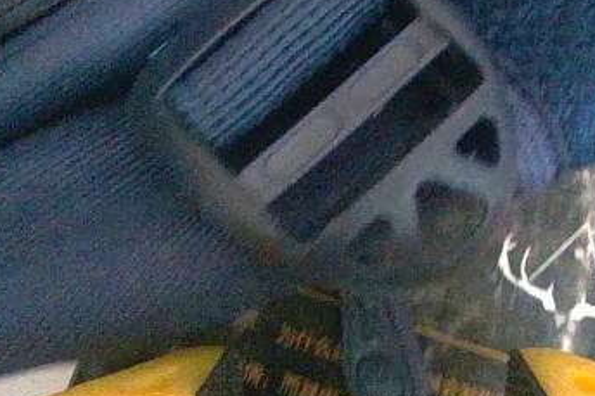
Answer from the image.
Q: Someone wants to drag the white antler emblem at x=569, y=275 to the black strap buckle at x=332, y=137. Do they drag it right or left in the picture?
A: left
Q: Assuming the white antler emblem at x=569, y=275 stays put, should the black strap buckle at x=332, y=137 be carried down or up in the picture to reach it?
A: down
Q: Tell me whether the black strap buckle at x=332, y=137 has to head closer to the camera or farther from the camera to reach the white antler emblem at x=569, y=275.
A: farther
